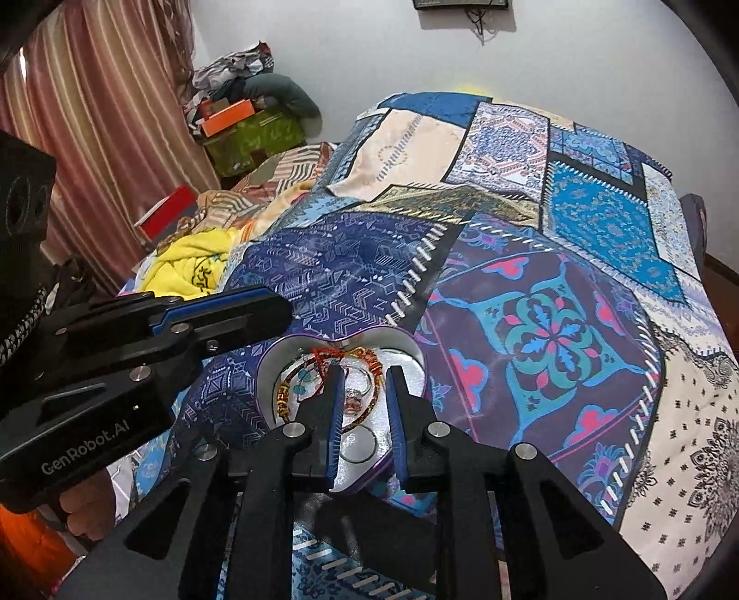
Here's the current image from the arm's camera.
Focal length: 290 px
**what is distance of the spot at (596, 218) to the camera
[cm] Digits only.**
31.6

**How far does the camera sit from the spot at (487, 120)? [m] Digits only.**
0.469

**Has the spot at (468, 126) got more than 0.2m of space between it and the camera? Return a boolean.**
True

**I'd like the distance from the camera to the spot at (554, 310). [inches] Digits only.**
6.5

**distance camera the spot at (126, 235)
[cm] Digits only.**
120.4

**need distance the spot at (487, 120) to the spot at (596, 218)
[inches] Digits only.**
12.4

